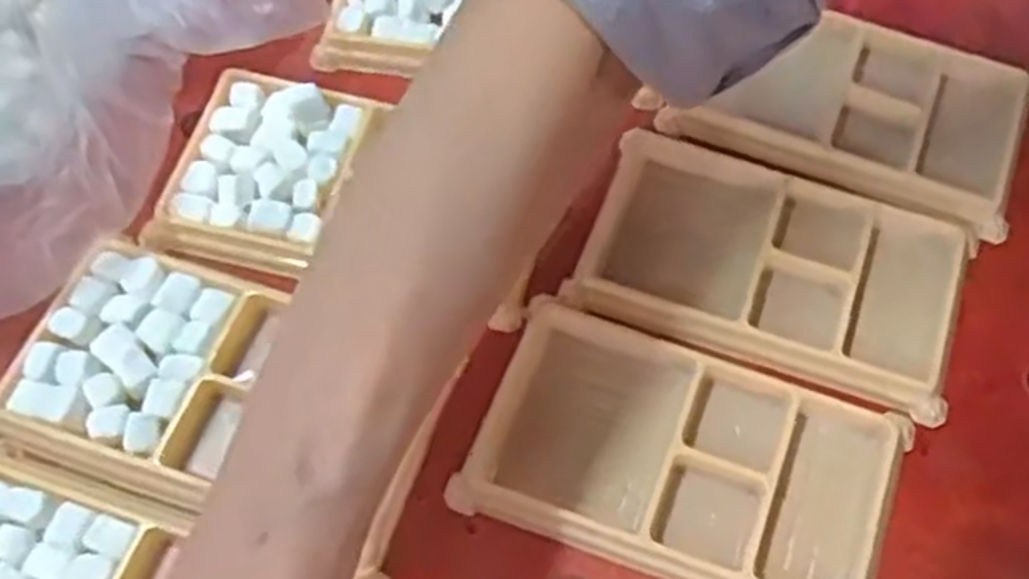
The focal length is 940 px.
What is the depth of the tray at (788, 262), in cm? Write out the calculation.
Opposite edges: (600, 210), (951, 329)
Actual size: about 13.4 cm
Size in the image = sqrt((951 - 600)^2 + (329 - 210)^2) = 371 px
Distance from the camera = focal length * actual size / size in the image = 940 * 13.4 / 371 = 34.0 cm
